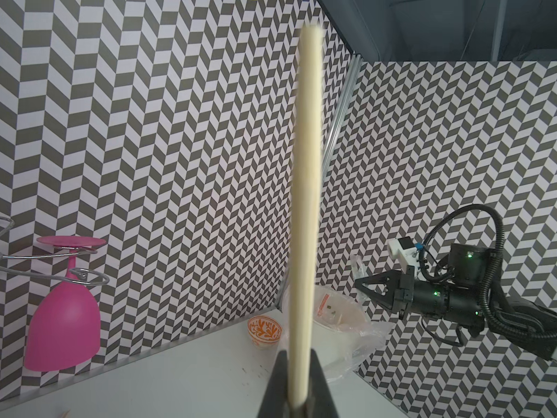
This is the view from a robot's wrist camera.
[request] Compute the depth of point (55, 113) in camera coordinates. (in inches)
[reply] About 14.2 inches from the camera.
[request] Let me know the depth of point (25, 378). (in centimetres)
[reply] Its depth is about 41.6 centimetres.
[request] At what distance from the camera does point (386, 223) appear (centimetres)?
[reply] It's roughly 72.5 centimetres from the lens.
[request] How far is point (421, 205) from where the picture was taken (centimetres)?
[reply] Somewhere near 67.1 centimetres.
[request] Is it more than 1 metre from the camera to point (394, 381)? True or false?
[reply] False.
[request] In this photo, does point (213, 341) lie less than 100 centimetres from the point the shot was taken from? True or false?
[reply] True.
